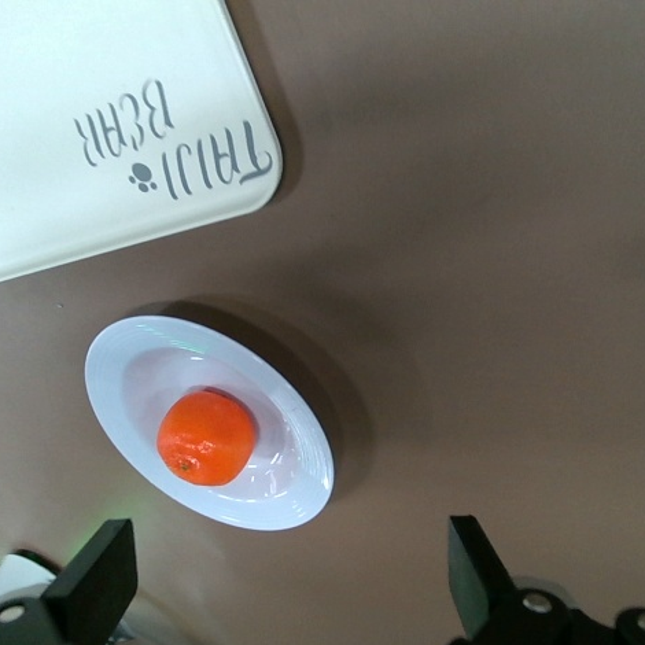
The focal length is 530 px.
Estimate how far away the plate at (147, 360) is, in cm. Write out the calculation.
Real size ~ 21.5 cm
Edges: (101, 333), (317, 513)
Size in the image = sqrt((317 - 101)**2 + (513 - 333)**2) = 281 px
Depth = focal length * real size / size in the image = 530 * 21.5 / 281 = 40.6 cm
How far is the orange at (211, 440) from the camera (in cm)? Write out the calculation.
Real size ~ 7.3 cm
Edges: (164, 417), (249, 459)
Size in the image = sqrt((249 - 164)**2 + (459 - 417)**2) = 95 px
Depth = focal length * real size / size in the image = 530 * 7.3 / 95 = 40.7 cm
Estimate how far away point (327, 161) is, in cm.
29.2
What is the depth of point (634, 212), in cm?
24.9
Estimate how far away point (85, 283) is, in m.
0.422
